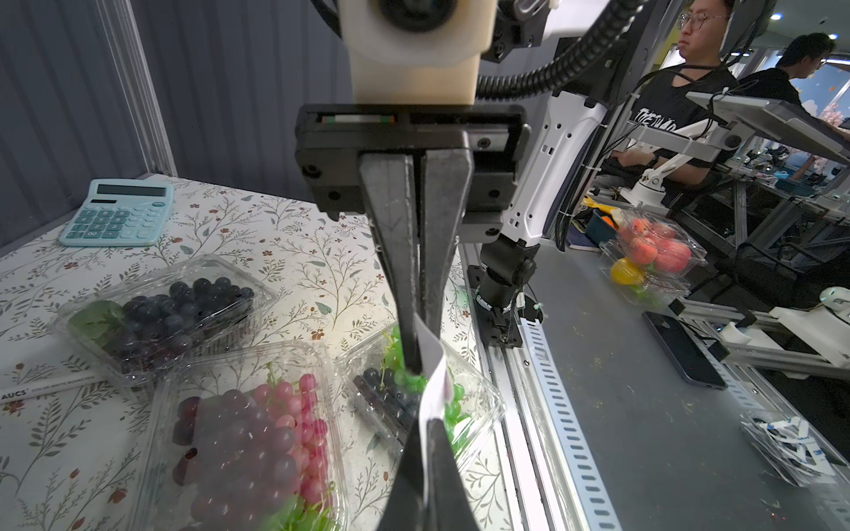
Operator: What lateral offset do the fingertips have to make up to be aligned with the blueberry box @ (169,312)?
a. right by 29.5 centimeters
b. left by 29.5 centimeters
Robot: b
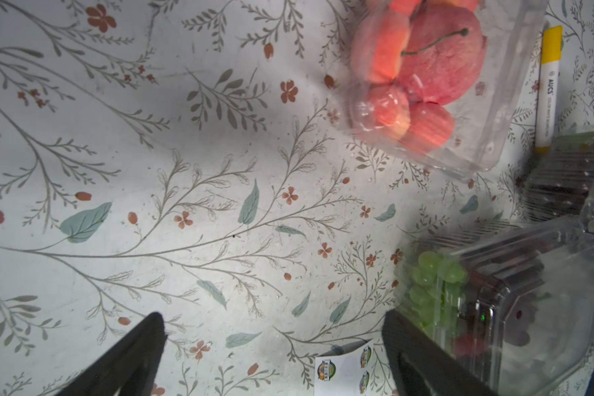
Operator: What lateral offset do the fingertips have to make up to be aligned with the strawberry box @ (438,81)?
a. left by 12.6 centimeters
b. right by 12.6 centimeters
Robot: b
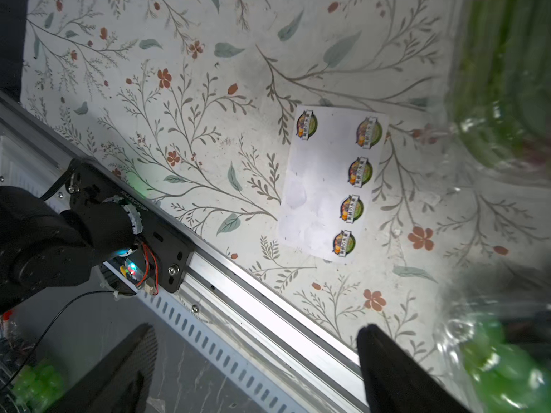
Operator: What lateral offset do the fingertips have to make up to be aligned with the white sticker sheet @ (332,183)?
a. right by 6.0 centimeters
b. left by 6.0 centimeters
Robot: a
